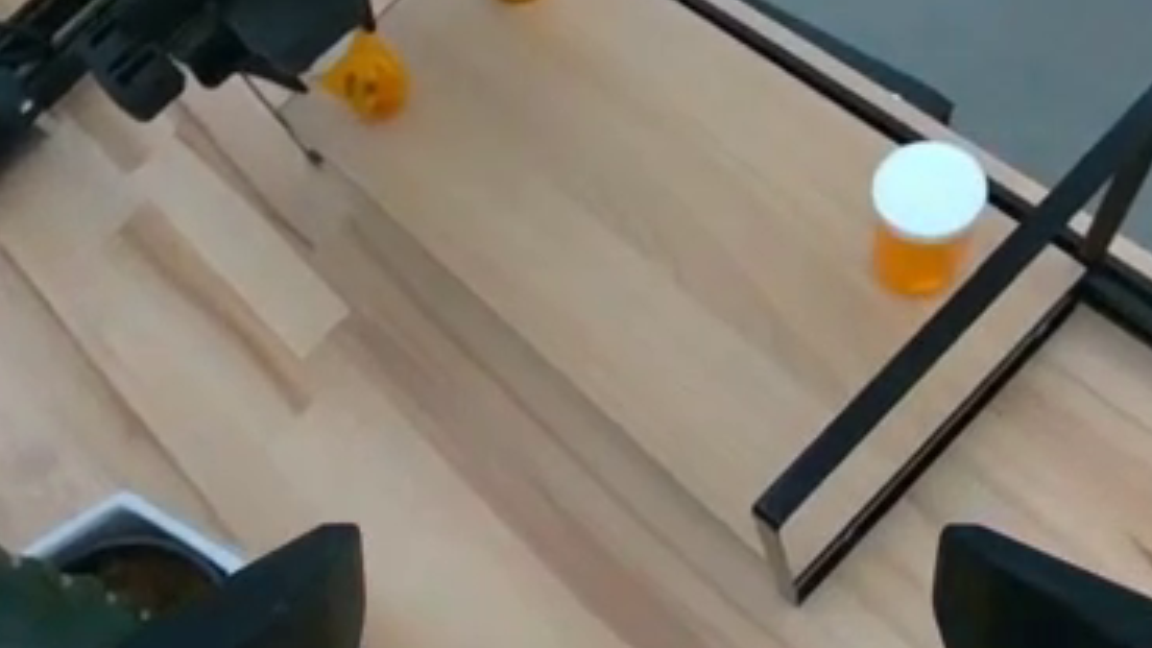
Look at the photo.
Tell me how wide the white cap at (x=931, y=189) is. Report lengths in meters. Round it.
I'd say 0.04 meters.
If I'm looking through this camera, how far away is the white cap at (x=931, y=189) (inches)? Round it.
Somewhere near 16 inches.
